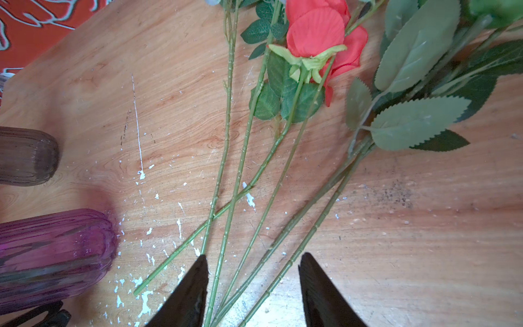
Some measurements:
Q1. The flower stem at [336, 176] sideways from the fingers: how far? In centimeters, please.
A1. 7.2 centimeters to the right

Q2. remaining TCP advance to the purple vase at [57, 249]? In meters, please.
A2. Approximately 0.093 meters

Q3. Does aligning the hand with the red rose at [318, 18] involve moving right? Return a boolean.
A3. True

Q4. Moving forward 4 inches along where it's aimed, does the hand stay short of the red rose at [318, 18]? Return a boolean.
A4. True

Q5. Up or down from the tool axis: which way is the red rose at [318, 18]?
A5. Up

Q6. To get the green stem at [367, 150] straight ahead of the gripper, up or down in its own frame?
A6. Up

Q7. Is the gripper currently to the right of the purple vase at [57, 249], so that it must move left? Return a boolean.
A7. True

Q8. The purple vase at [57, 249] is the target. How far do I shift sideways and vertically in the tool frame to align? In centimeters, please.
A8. 24.0 centimeters to the left / 10.7 centimeters down

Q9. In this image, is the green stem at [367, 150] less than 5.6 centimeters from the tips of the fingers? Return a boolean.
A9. False

